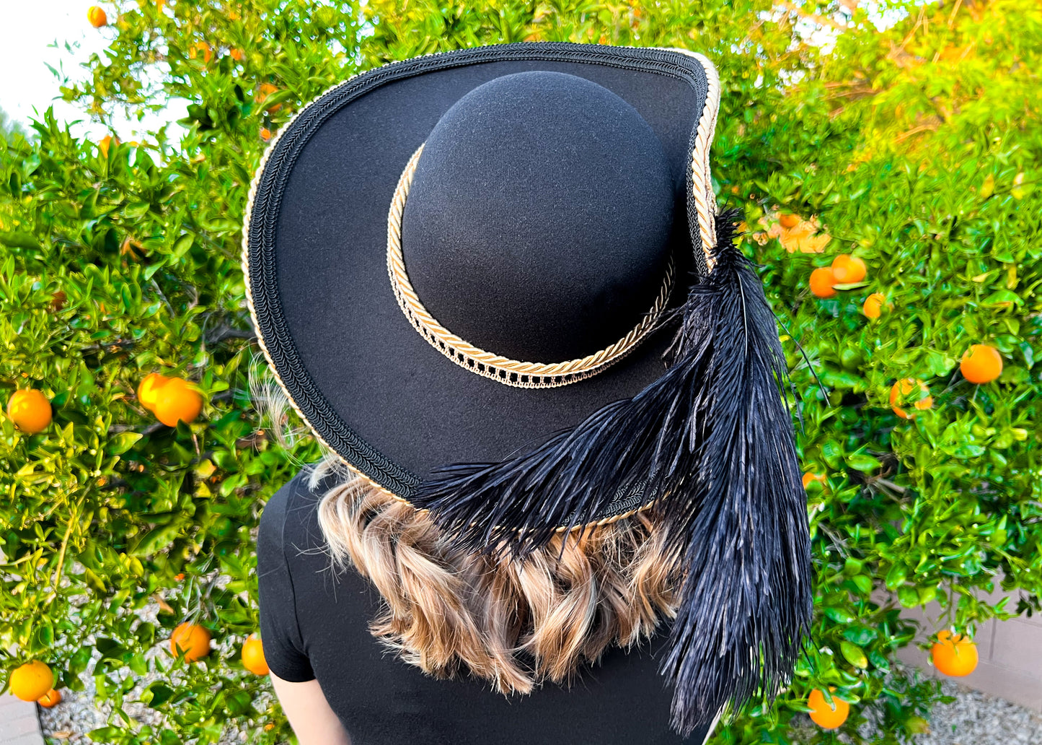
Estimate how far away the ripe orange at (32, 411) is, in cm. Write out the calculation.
Opposite edges: (7, 411), (51, 411)
Actual size ≈ 9.0 cm
Size in the image = 51 − 7 = 44 px
Focal length ≈ 640 px
Depth = focal length × actual size / size in the image = 640 × 9.0 / 44 = 130.9 cm
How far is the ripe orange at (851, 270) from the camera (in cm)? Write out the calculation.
Opposite edges: (831, 268), (866, 268)
Actual size ≈ 8.6 cm
Size in the image = 866 − 831 = 35 px
Depth = focal length × actual size / size in the image = 640 × 8.6 / 35 = 157.3 cm
